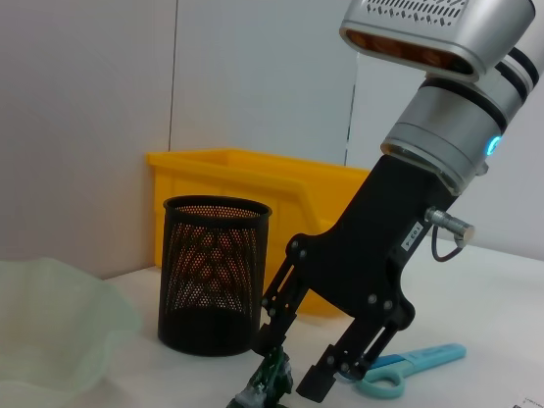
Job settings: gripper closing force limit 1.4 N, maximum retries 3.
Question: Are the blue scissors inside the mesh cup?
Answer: No, they are on the table.

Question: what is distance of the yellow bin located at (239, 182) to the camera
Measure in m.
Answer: 0.534 m.

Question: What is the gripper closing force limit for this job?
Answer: 1.4 N

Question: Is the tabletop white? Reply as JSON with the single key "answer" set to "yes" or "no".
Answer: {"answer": "yes"}

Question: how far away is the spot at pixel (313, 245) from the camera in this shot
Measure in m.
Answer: 0.346 m.

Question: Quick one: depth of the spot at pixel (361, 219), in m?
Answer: 0.337 m.

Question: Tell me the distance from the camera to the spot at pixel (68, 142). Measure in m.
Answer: 0.514 m.

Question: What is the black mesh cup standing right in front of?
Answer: A yellow bin

